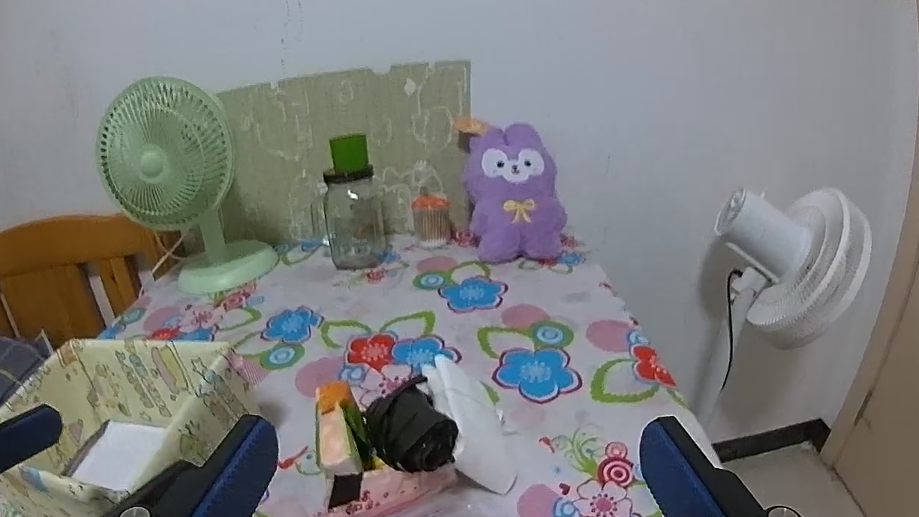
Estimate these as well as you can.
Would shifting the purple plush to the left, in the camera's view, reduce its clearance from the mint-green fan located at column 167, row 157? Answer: yes
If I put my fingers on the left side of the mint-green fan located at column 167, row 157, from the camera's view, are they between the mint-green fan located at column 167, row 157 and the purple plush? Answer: no
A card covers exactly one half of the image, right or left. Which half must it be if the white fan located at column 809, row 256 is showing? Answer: left
